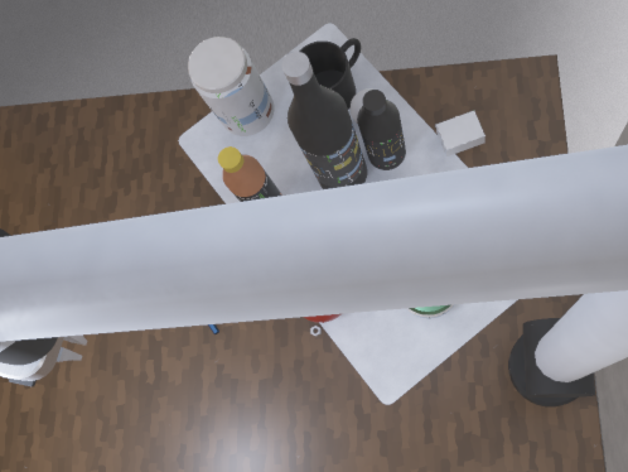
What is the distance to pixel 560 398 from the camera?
31.97 inches

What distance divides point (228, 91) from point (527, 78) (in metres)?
0.44

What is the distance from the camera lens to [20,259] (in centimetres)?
37.6

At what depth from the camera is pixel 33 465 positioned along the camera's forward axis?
97.0 centimetres

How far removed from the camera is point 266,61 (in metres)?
2.07

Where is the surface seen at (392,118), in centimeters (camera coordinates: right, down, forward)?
(10.5, -15.5, 87.5)

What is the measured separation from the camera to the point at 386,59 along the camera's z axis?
1986 mm

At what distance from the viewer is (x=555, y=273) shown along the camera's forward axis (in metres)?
0.26

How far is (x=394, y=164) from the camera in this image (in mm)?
975

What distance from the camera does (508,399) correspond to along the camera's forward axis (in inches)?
33.77

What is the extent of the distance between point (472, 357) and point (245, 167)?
39.6 centimetres

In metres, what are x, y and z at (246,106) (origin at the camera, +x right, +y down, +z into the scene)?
(-0.094, -0.184, 0.973)

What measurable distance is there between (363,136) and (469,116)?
0.565ft

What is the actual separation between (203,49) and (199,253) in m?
0.67

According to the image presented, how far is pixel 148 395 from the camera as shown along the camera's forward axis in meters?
0.96

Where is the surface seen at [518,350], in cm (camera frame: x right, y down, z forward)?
(26.8, 14.9, 84.0)
